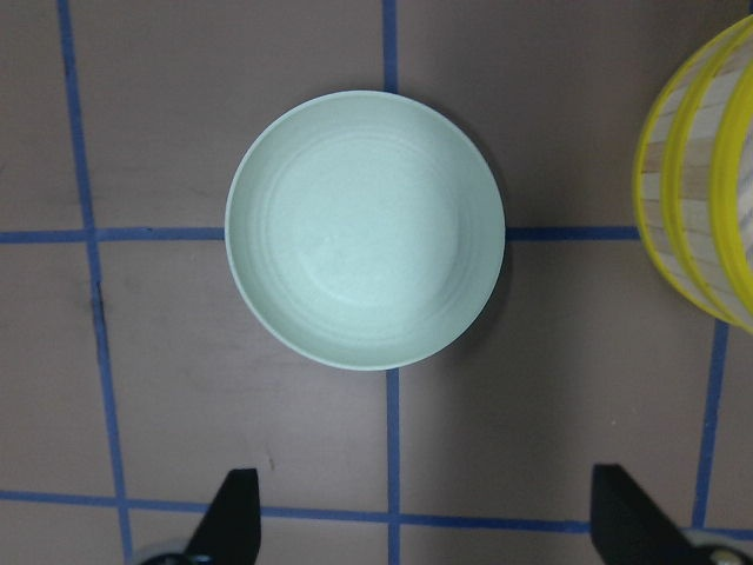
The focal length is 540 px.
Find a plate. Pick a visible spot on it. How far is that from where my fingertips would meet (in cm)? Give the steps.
Where the fingertips would meet: at (421, 479), depth ≈ 16.0 cm
Plate: at (365, 218), depth ≈ 40.7 cm
Forward = object depth - fingertip depth = 40.7 - 16.0 = 24.7 cm
Right of the fingertips ≈ -2.4 cm
Down from the fingertips ≈ -10.6 cm
Total distance = √(forward² + right² + down²) = √(24.7² + (-2.4)² + (-10.6)²) = 27.0 cm
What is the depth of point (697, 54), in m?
0.35
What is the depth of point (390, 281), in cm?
41.4
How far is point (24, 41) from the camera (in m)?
0.41
